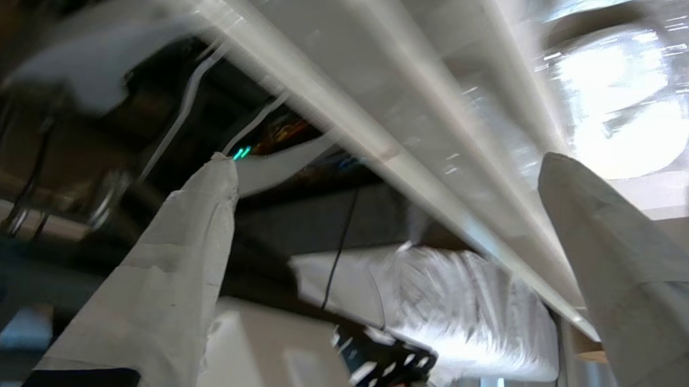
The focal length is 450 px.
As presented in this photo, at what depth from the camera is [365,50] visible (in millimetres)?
213

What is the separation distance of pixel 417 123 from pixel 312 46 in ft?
0.298

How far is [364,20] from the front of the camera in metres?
0.207

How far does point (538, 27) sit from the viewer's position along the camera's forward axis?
0.402 meters

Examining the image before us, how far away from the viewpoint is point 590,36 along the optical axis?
0.398m

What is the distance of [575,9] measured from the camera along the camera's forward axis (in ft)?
1.116

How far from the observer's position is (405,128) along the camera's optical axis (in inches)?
9.94

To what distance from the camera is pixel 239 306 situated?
46.6 cm

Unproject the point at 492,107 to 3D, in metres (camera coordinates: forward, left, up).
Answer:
(0.490, -0.164, 0.095)

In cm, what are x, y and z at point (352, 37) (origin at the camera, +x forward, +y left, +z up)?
(20.5, -0.4, 7.2)

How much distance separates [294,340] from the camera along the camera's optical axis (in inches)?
19.43

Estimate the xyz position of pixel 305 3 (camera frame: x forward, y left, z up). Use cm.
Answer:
(18.4, 1.6, 7.9)

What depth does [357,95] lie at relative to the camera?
219 mm
